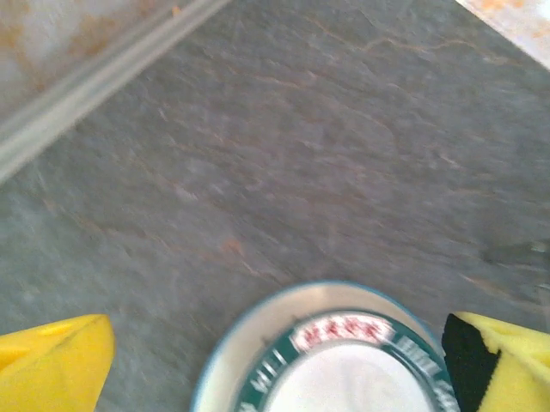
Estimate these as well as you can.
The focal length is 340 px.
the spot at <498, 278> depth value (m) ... 0.318
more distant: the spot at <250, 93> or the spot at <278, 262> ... spot at <250, 93>
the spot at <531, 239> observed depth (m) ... 0.339
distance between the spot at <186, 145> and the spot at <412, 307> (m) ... 0.244
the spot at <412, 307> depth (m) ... 0.293
